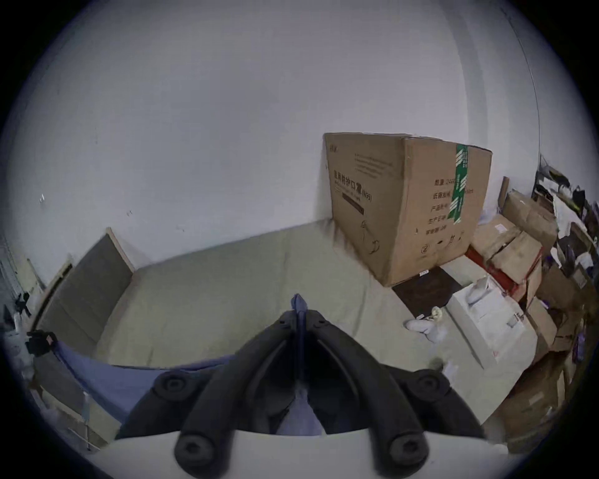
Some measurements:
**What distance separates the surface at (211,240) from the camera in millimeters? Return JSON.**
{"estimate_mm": 994}

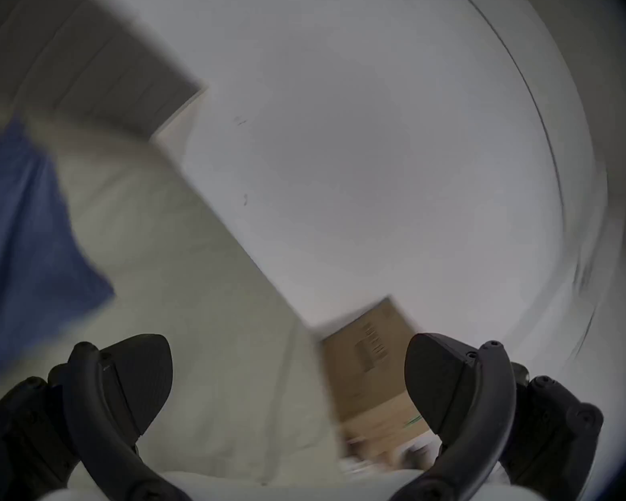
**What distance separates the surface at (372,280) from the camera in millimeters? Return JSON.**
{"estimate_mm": 1260}

